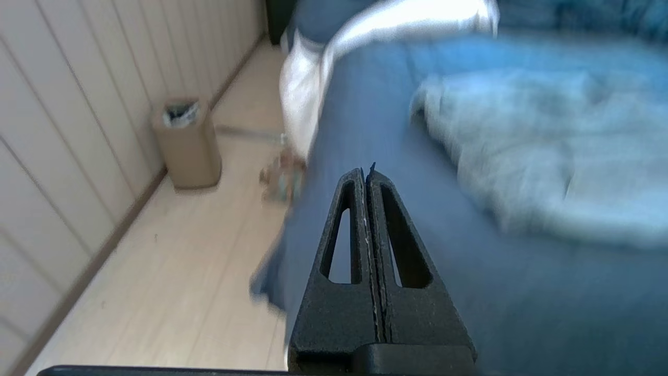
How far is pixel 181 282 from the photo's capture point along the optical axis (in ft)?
3.830

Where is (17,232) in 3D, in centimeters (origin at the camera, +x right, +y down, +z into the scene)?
(-83.0, 10.3, 89.6)

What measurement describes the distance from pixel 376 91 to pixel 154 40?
1.017 metres

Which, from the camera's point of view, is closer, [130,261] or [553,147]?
[553,147]

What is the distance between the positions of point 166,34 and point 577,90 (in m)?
1.400

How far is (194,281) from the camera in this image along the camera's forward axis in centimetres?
117.6

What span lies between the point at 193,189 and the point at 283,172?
392 millimetres

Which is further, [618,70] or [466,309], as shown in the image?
[618,70]

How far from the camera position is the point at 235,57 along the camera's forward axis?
2005 millimetres

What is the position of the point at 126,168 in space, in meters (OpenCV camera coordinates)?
(-0.774, -0.091, 1.278)

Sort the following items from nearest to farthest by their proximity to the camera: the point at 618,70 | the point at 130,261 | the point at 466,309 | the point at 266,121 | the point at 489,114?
1. the point at 466,309
2. the point at 489,114
3. the point at 618,70
4. the point at 130,261
5. the point at 266,121

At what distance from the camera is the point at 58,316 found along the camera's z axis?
1.066 metres

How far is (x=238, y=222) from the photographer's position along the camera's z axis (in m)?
1.358

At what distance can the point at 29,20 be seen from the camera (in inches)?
32.74

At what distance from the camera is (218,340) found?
1.038 m

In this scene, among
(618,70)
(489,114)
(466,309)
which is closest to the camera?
(466,309)

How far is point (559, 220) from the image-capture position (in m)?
0.421

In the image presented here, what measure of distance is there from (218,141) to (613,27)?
159.4 centimetres

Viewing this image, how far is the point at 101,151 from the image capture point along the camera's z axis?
114.2cm

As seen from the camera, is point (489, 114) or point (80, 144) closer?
point (489, 114)

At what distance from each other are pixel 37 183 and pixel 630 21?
180.9cm

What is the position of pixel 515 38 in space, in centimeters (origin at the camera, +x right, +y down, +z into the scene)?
(53.0, -44.7, 97.5)

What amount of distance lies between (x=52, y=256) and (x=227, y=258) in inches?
20.08
